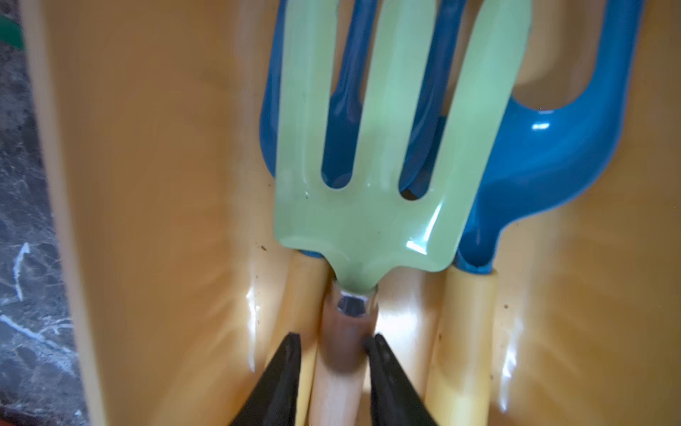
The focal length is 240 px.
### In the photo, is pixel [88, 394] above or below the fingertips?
Below.

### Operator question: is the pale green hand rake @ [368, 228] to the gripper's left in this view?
No.

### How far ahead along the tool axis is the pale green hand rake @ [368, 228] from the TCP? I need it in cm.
1.6 cm.

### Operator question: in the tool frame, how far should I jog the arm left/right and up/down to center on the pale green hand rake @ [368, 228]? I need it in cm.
Right: 1.3 cm, up: 4.2 cm.

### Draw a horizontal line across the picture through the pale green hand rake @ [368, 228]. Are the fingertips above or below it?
Below.

